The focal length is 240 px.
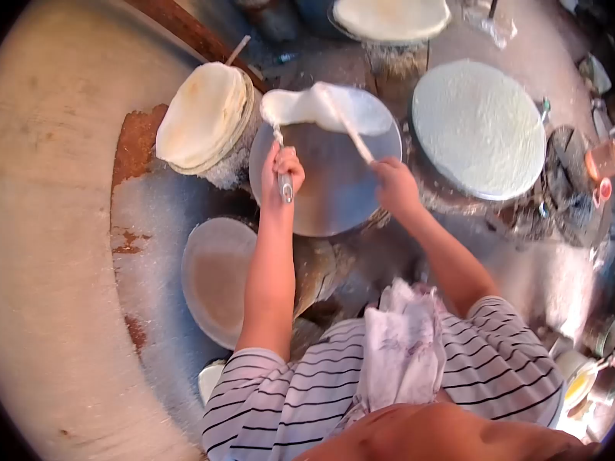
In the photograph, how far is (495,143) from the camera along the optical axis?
389 millimetres

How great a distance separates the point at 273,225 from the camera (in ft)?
1.280

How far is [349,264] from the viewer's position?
99.7 cm

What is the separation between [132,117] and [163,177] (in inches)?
12.02

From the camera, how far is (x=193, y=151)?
0.607 metres

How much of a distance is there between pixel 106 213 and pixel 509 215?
165.8 centimetres

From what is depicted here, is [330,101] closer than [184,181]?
Yes

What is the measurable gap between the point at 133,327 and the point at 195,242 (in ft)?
1.538

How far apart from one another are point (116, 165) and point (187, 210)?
1.356ft

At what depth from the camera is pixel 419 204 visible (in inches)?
14.80

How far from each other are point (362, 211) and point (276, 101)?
0.348 m

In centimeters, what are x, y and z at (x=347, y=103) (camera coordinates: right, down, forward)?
(9.0, -29.2, 48.1)

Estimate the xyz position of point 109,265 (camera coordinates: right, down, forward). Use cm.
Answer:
(-73.0, 13.5, 63.7)

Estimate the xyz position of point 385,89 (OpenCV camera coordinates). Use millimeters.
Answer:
(311, -566, 786)

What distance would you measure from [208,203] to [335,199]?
2.687 feet

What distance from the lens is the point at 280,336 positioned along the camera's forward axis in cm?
32.9

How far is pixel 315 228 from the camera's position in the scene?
0.539m

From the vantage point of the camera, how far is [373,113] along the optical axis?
467 mm

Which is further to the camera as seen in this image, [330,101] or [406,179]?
[330,101]

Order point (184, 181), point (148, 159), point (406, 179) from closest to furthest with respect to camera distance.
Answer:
point (406, 179) < point (148, 159) < point (184, 181)

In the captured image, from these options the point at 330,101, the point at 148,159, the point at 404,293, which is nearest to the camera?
the point at 404,293

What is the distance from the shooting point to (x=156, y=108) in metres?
0.713
